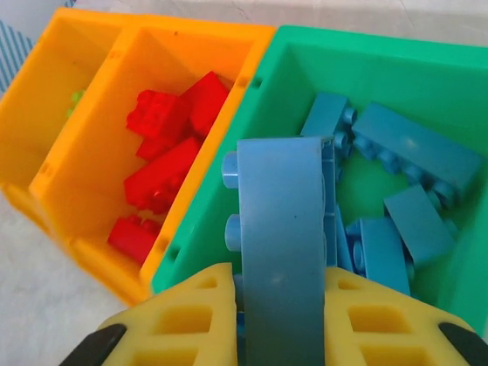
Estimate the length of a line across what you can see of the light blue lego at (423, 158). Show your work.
True span ≈ 6.3 cm
Opposite edges: (358, 119), (469, 185)
Apparent span = √((469 − 358)² + (185 − 119)²) = 129 px
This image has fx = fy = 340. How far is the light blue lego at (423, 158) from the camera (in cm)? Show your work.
Depth = focal length × true span / apparent span = 340 × 6.3 / 129 = 16.6 cm
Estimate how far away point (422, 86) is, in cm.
14.9
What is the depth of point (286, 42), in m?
0.170
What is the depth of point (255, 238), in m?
0.074
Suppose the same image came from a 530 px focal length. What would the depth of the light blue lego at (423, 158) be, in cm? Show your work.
Depth = focal length × true span / apparent span = 530 × 6.3 / 129 = 25.9 cm
